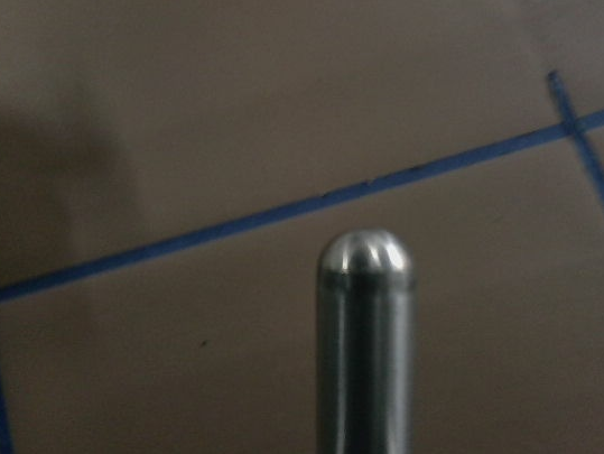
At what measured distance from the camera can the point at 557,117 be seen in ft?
1.17

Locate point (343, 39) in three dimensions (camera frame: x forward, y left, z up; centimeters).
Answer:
(38.7, -3.1, 14.0)

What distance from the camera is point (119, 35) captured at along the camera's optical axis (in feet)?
1.33

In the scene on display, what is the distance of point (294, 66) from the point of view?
38.5 centimetres

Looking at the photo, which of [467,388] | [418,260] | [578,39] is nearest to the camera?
[467,388]

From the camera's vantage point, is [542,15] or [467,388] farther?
[542,15]

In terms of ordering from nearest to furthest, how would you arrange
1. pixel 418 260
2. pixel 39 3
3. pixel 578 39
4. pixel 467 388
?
pixel 467 388 → pixel 418 260 → pixel 578 39 → pixel 39 3

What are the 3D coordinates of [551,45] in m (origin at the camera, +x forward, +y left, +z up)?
(0.371, -0.183, 0.133)

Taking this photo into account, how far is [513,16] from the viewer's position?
38.1cm

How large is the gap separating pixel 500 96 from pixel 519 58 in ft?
0.11

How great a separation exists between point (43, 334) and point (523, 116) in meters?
0.36

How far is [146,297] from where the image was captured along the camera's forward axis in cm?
35.3

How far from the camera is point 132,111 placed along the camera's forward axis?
387mm

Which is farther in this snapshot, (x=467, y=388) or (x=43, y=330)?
(x=43, y=330)

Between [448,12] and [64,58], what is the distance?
0.29 metres

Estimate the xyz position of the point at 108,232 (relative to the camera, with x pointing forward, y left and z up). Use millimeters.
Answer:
(367, 134, -4)

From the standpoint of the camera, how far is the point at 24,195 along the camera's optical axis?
0.38 meters

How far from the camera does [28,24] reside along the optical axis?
1.362 feet

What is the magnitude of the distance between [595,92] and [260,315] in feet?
0.92

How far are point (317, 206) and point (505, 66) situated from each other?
0.17 m

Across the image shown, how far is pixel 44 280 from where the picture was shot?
14.25 inches

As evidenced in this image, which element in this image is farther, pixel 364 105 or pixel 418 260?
pixel 364 105

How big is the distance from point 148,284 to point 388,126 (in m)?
0.20
